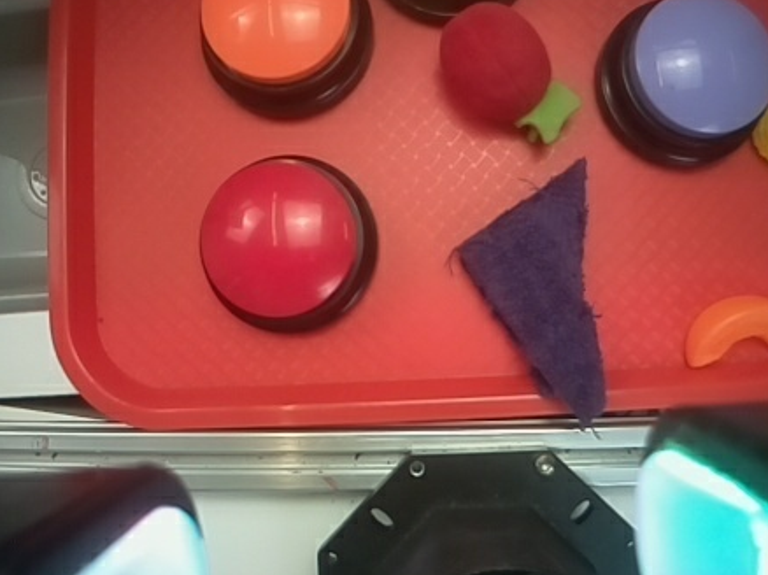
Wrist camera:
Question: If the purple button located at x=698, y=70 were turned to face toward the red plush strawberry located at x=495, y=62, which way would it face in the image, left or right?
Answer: Left

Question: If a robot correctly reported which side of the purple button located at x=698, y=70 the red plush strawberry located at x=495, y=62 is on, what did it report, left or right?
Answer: Left

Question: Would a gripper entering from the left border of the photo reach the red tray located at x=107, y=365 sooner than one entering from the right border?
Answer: Yes

